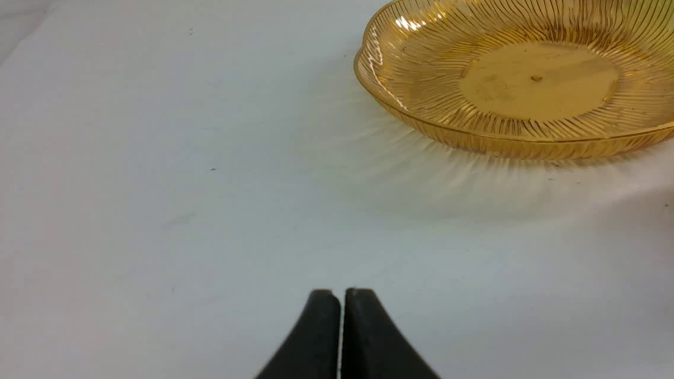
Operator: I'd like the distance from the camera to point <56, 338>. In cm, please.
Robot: I'd estimate 28.5 cm.
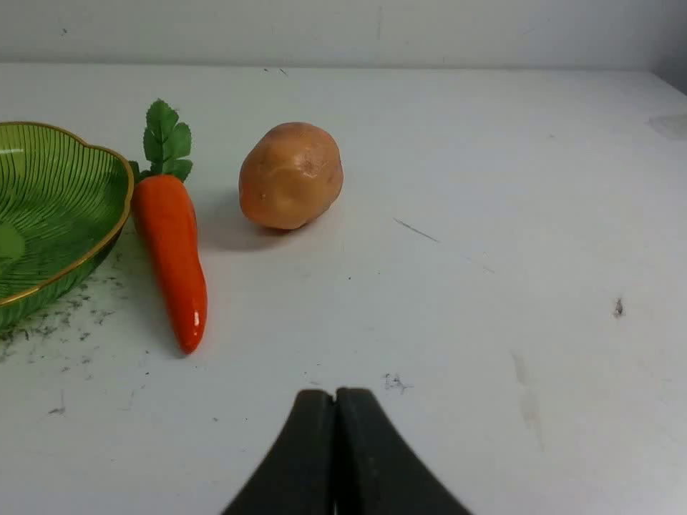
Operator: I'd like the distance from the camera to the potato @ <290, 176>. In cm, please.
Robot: I'd estimate 41.0 cm.
